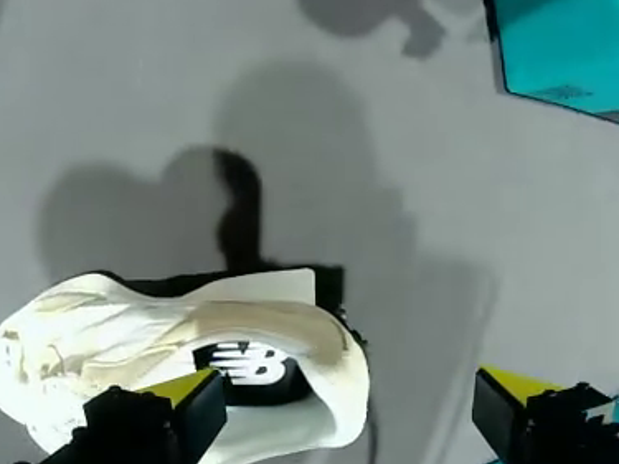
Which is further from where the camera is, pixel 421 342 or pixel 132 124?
pixel 421 342

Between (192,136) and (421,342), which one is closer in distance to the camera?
(192,136)

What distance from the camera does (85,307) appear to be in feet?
0.586

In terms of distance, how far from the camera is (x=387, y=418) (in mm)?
268

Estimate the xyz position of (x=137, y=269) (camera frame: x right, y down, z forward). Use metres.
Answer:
(-0.122, 0.025, 0.227)

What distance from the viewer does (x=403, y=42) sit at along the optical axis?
0.780ft

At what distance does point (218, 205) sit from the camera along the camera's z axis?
23.2cm

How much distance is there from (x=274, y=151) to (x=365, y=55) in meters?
0.099

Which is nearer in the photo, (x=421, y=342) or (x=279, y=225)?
(x=279, y=225)

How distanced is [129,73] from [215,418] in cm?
23.0

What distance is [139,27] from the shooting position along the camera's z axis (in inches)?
8.18

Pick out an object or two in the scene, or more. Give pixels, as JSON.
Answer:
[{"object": "sneaker", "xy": [144, 347]}]

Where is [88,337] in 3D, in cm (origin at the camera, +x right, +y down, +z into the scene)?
(-13.4, 6.0, 17.2)

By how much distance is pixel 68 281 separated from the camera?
0.206 m

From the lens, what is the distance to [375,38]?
0.235 meters

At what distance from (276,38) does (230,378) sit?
0.757 ft

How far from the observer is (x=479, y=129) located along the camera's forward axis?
0.254 m

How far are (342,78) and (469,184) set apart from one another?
129 millimetres
